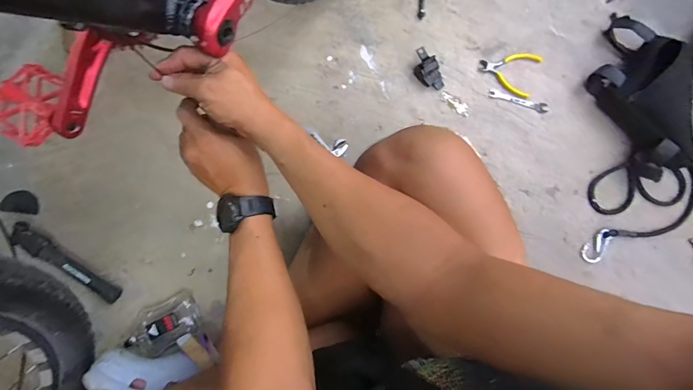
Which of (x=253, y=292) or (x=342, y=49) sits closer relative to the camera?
(x=253, y=292)

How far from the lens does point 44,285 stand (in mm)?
364

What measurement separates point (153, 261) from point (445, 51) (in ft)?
2.214

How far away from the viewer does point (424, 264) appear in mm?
338

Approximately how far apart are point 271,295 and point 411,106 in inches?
18.09

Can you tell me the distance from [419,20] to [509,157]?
0.325 metres

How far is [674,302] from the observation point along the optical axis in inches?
25.33

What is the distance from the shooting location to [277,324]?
372mm

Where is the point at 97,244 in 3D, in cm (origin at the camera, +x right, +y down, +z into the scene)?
(-44.3, 8.8, 62.0)

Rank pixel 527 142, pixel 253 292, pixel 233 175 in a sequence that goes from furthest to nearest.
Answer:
pixel 527 142
pixel 233 175
pixel 253 292

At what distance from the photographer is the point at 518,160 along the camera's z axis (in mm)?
682

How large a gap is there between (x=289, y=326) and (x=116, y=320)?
40.3cm

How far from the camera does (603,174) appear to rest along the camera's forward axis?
26.64 inches

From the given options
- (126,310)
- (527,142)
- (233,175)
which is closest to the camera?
(233,175)

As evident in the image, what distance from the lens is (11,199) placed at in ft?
2.013

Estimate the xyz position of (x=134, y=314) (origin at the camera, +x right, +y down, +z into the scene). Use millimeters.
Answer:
(-362, 204, 603)

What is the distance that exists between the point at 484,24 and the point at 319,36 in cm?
33.5

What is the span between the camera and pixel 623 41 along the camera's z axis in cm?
71.2

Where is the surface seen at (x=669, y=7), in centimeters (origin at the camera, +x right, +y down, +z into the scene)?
(65.9, -38.4, 74.5)

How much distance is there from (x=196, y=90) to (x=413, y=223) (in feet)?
0.858

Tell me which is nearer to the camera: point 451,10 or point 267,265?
point 267,265

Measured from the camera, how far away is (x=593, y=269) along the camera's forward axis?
2.171ft
